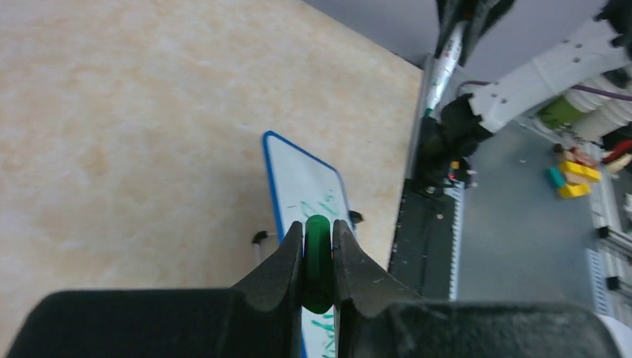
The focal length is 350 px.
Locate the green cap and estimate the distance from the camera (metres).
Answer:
[318, 256], 0.129 metres

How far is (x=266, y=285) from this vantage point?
0.262ft

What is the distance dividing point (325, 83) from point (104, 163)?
0.412m

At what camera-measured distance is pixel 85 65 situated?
522 millimetres

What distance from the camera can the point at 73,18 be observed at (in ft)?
1.805

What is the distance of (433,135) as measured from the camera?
66.0 cm

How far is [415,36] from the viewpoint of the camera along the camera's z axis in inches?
33.32

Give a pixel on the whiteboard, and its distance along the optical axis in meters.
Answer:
[295,179], 0.407 meters

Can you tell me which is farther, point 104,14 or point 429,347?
point 104,14

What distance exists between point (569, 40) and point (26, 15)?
0.783m

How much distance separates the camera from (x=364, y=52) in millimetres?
787

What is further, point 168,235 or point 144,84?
point 144,84

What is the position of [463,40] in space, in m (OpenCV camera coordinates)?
(0.096, -0.090, 0.226)

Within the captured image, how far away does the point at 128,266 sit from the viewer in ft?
1.399

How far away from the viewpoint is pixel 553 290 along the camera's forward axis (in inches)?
26.29

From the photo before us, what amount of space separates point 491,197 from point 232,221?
1.753 feet

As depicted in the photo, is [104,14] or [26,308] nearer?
[26,308]

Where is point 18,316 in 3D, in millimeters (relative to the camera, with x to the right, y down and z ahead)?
(-315, 145, 368)

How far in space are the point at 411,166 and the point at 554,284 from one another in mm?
370
